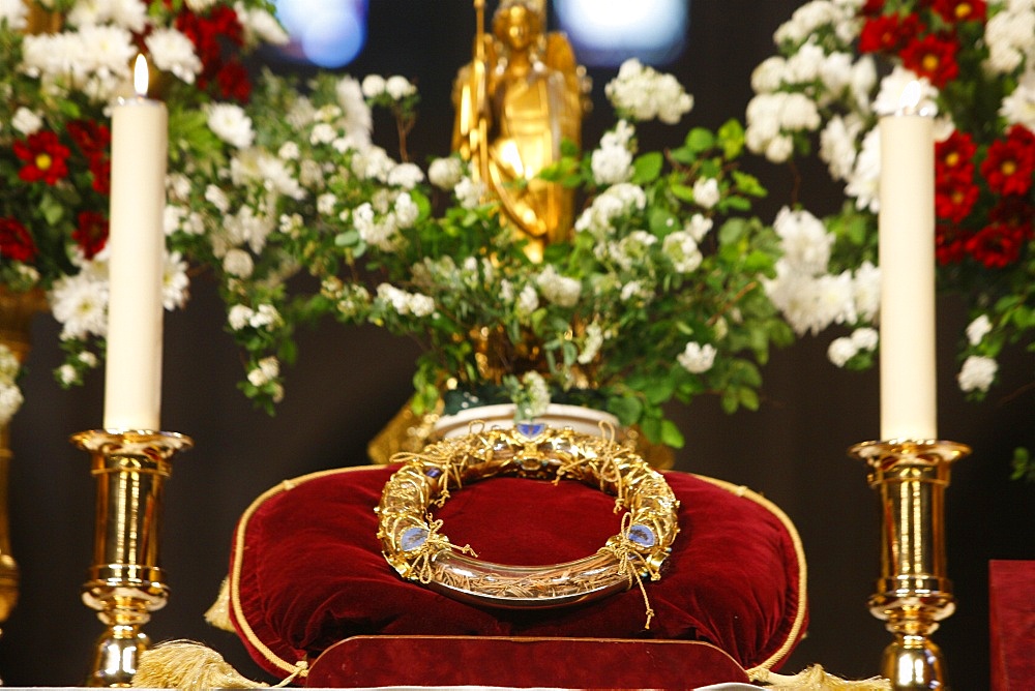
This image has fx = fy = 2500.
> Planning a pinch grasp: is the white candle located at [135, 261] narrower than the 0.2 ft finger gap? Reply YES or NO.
YES
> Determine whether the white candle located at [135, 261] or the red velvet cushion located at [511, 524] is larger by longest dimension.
The red velvet cushion wins.
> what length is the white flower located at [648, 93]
0.3 ft.
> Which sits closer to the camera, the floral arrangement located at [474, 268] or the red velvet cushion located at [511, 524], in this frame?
The red velvet cushion is closer.
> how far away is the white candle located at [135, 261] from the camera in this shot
It's 6.4 ft away.
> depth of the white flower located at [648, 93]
8.1 ft.
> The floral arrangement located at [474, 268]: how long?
close to 2.0 ft
